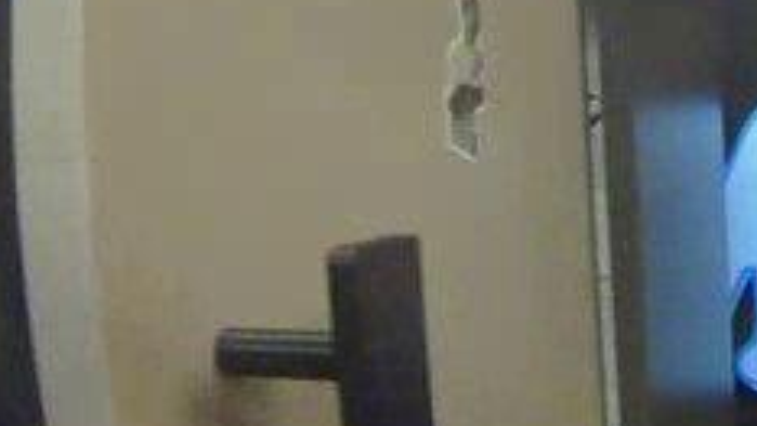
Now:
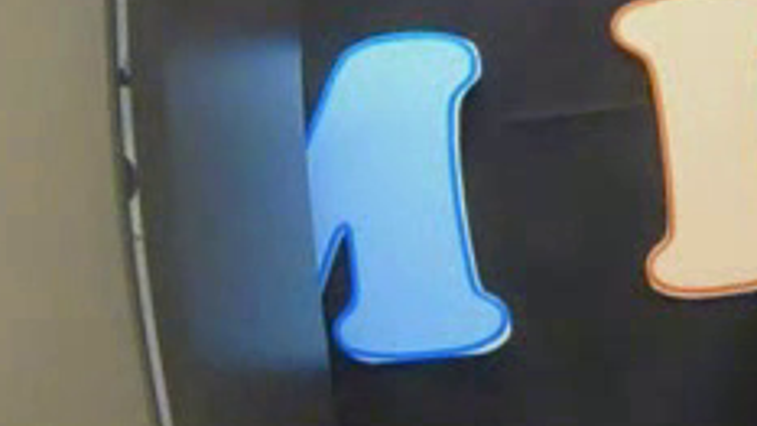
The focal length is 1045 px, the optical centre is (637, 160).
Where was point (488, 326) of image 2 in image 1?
out of view
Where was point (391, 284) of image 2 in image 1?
out of view
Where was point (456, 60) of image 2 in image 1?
out of view
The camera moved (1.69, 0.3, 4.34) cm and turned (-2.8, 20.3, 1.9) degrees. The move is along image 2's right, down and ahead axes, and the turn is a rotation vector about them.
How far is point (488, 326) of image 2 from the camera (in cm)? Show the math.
Match in image 1: out of view, so can't triangulate
Depth ≈ 81.1 cm
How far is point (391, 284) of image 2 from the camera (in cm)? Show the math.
Match in image 1: out of view, so can't triangulate
Depth ≈ 78.4 cm
